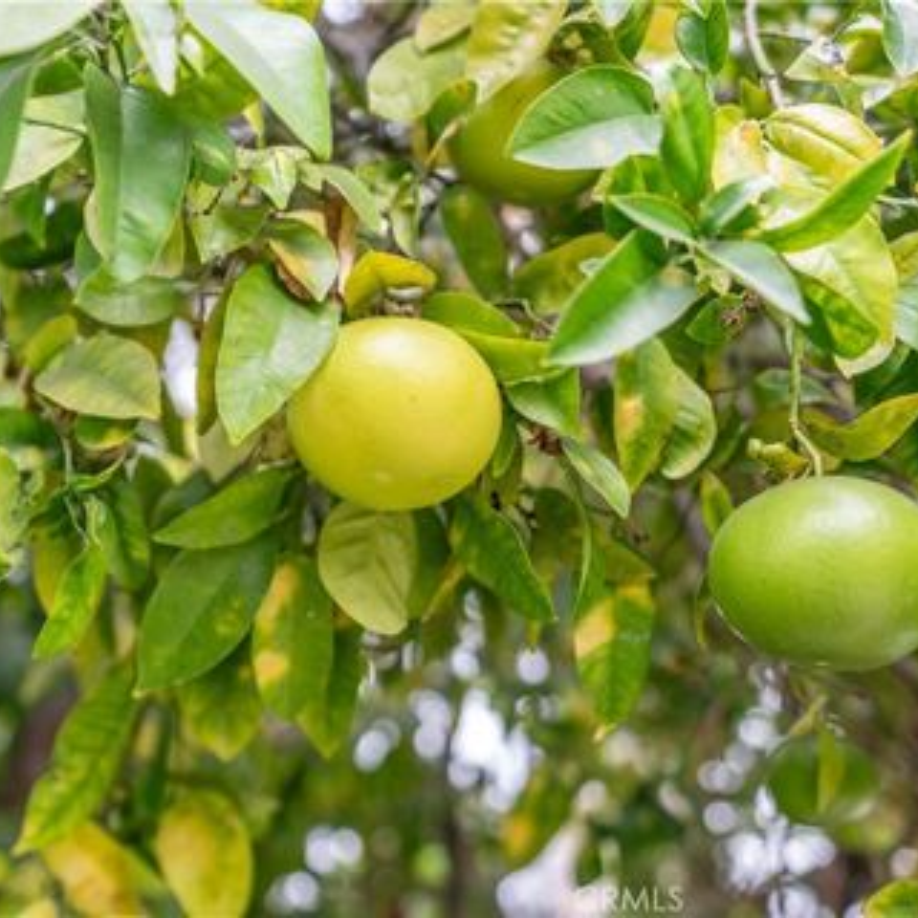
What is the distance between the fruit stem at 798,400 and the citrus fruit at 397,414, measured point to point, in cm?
About 20.5 centimeters.
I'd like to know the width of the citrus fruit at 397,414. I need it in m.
About 0.092 meters.
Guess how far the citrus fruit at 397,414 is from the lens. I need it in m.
About 1.108 meters.
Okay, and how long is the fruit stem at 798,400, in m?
About 0.067 meters.
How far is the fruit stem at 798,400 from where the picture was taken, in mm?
About 1195 millimeters.
